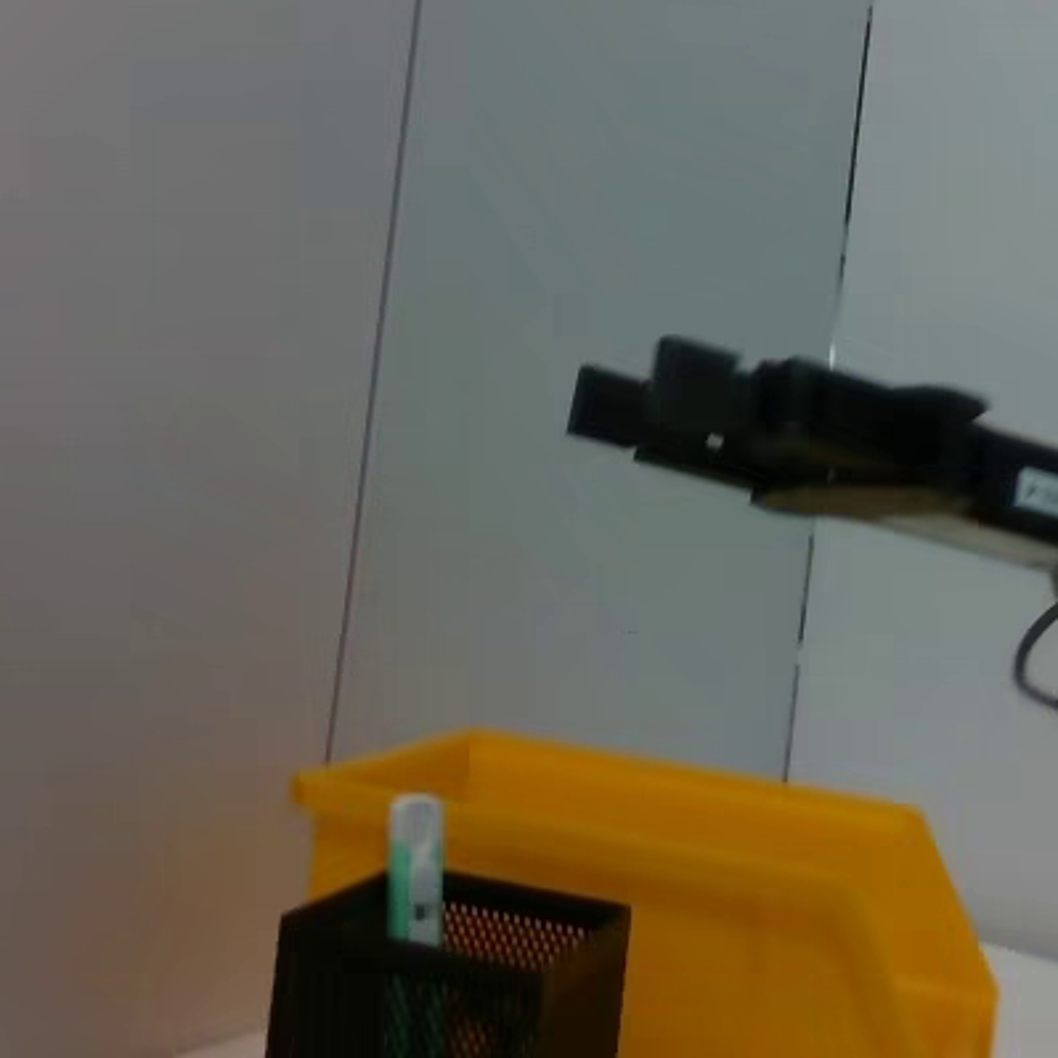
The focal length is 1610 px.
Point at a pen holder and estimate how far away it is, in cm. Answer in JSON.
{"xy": [523, 977], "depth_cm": 38.6}
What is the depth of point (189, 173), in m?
0.577
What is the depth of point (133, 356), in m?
0.563
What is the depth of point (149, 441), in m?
0.571
